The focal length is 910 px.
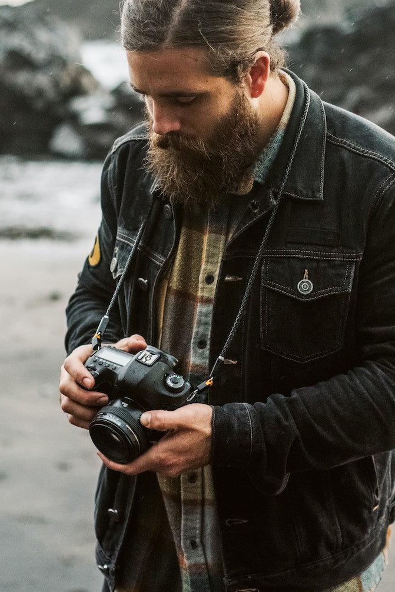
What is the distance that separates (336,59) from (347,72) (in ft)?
3.82

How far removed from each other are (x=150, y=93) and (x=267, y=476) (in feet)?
2.69

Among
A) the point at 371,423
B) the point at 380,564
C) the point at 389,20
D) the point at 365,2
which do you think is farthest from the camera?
the point at 365,2

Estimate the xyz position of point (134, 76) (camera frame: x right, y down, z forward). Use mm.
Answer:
(-137, -472, 1928)

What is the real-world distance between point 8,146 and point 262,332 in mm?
26231

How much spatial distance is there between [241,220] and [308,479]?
56 cm

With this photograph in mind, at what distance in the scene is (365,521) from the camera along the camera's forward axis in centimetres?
204

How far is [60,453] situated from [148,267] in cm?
339

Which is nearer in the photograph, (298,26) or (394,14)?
(298,26)

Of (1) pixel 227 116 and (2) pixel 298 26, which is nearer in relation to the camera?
(1) pixel 227 116

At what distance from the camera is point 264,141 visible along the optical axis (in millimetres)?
1976

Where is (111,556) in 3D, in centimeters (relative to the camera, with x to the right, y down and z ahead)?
(-19, 59, 218)

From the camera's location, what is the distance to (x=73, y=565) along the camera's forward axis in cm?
421

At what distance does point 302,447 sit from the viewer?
71.2 inches

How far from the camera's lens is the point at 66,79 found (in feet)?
94.9

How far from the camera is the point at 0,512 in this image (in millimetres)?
4622

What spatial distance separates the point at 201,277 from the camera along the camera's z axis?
2016 mm

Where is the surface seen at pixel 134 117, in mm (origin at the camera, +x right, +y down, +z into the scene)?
(-1950, -5487, 27627)

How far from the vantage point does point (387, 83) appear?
24.4 metres

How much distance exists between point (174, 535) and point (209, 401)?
31 centimetres

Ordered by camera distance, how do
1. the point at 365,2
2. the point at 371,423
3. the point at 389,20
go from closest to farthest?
the point at 371,423 → the point at 389,20 → the point at 365,2

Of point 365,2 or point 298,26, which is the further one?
point 365,2

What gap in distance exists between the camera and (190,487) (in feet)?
6.57
